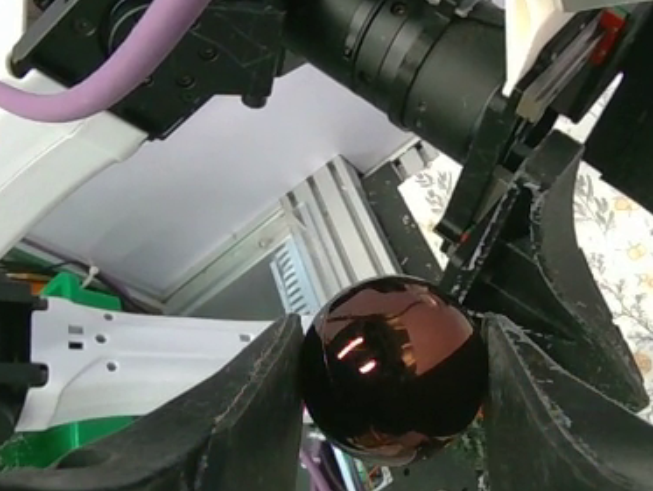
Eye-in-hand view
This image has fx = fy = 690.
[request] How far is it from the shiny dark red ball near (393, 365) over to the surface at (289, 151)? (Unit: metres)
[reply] 0.660
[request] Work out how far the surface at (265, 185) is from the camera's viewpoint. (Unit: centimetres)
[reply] 79.3
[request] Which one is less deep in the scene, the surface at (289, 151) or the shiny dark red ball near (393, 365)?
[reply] shiny dark red ball near (393, 365)
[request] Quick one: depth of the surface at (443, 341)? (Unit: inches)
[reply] 4.9
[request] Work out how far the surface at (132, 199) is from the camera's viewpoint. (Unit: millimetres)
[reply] 745
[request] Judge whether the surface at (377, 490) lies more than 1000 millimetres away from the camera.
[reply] no
